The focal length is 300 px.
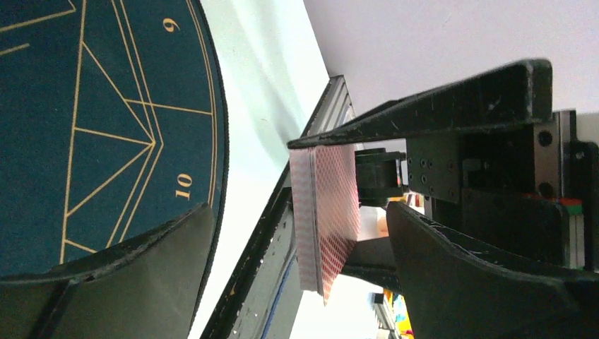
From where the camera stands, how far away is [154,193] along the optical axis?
0.248 meters

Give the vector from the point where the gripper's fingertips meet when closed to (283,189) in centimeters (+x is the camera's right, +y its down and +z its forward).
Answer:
(-2.4, 1.1, 29.4)

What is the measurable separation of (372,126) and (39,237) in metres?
0.201

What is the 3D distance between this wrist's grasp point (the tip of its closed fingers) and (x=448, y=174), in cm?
8.3

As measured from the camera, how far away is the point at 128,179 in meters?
0.229

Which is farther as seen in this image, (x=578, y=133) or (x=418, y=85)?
(x=418, y=85)

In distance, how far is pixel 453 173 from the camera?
157 mm

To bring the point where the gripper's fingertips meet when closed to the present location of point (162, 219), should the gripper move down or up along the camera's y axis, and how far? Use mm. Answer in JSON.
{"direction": "down", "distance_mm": 24}

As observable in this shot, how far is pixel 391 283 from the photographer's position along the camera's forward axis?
5.97 inches

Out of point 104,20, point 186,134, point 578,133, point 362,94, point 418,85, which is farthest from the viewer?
point 362,94

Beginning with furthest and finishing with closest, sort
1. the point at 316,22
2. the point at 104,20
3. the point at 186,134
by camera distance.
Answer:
the point at 316,22
the point at 186,134
the point at 104,20

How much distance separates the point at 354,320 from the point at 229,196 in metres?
0.493

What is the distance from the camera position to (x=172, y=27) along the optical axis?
275mm

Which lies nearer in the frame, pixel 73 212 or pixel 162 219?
pixel 73 212

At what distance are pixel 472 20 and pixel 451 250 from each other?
0.637m

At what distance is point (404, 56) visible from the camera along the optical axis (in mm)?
652

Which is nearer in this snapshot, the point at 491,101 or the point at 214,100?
the point at 491,101

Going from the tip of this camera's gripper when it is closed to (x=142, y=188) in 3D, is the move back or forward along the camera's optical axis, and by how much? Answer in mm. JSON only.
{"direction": "forward", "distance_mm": 89}

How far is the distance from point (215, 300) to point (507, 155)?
283 mm

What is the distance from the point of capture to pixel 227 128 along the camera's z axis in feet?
1.097

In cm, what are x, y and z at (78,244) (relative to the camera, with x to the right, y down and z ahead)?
(-14.5, 4.8, 19.5)

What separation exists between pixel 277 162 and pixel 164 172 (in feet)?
0.651

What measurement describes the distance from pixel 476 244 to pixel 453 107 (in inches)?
2.33

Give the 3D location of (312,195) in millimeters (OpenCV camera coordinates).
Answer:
(4, 11, 125)

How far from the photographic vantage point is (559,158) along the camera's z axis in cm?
11.0

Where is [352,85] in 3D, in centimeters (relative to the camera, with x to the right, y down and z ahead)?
(12.3, -20.6, 74.1)

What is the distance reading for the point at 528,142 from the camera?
0.124m
